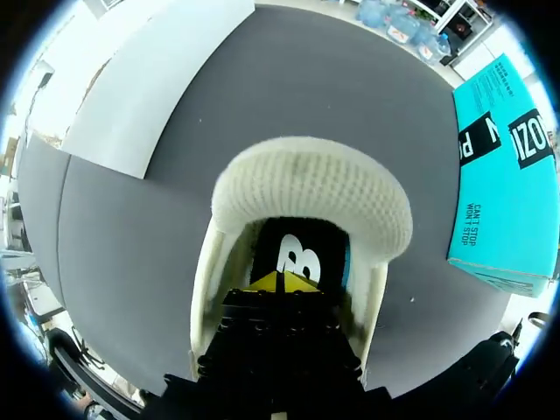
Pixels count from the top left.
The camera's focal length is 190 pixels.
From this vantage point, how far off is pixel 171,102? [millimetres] 137
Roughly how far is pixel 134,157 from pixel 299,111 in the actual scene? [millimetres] 153
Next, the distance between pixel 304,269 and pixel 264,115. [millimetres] 127
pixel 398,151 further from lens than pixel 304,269 Yes.
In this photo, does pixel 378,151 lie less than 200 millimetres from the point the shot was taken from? Yes.
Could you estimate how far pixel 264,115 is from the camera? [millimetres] 147
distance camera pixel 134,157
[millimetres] 120
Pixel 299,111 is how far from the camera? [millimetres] 149
